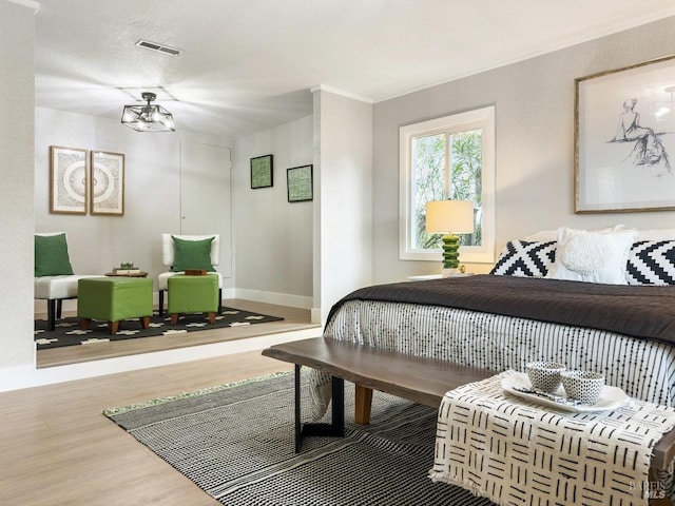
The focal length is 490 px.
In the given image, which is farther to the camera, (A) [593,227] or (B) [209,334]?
(B) [209,334]

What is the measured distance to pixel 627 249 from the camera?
2.82 m

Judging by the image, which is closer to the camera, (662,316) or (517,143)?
(662,316)

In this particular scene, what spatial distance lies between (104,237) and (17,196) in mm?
3078

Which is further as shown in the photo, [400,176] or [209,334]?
[400,176]

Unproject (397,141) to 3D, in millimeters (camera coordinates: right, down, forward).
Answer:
(610, -1139, 5000)

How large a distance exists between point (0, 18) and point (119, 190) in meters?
3.20

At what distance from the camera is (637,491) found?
3.38 feet

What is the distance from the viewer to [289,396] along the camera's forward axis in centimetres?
279

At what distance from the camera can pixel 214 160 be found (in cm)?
687

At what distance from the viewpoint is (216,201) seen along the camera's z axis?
271 inches

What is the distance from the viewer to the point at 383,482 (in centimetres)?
179

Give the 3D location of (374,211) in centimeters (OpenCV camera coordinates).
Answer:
(40, -45, 522)

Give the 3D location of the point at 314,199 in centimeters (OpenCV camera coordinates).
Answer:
(-22, -53, 483)

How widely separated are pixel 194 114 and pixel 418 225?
2.93 metres

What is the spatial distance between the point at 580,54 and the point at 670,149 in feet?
3.23

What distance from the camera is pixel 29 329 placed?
3.00 m

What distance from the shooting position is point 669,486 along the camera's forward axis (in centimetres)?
127

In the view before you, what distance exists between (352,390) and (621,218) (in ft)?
7.31

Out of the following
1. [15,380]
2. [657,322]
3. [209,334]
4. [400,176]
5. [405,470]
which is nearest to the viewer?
[657,322]

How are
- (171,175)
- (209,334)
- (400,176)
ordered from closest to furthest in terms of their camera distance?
(209,334), (400,176), (171,175)

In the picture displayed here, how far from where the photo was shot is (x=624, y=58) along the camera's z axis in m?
3.41

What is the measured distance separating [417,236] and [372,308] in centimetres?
271
